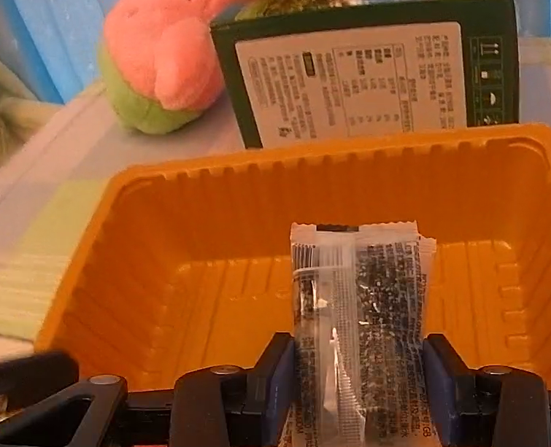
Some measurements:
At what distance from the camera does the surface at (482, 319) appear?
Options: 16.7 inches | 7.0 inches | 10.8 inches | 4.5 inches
10.8 inches
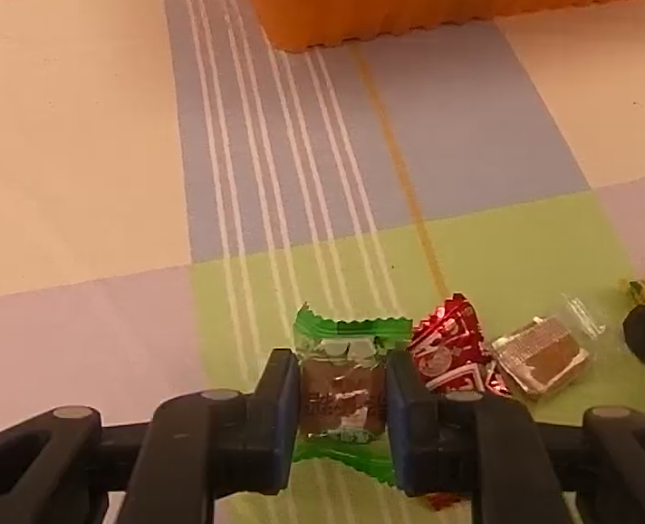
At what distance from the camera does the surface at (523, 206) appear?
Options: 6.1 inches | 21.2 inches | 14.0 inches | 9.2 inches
9.2 inches
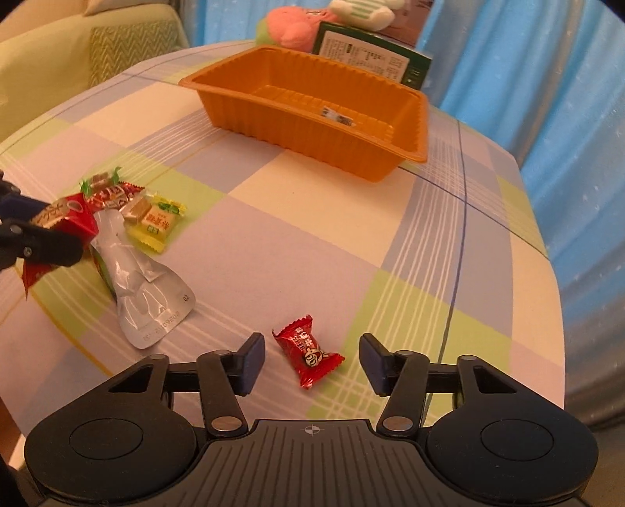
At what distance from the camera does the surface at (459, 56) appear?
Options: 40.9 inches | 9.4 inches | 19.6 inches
19.6 inches
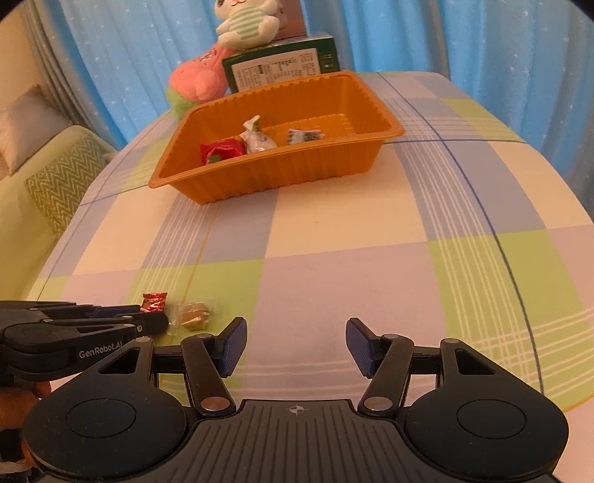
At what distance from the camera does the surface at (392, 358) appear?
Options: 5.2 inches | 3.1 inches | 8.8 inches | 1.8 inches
3.1 inches
